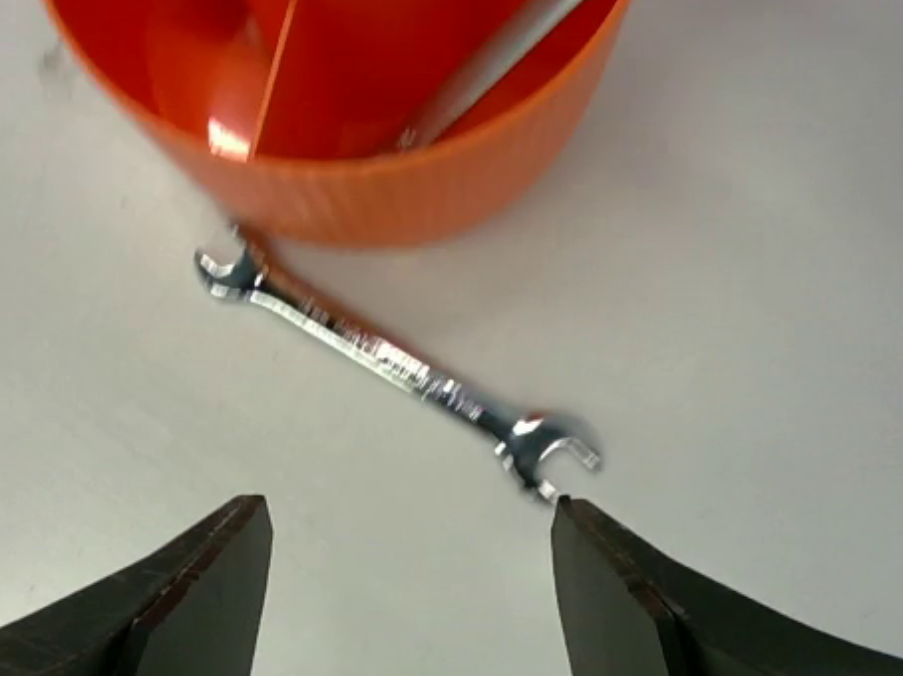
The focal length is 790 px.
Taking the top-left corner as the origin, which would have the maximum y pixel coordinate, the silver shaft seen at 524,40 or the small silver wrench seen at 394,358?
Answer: The small silver wrench.
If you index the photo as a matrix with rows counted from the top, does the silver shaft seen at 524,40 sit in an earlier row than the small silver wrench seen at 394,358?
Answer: Yes.
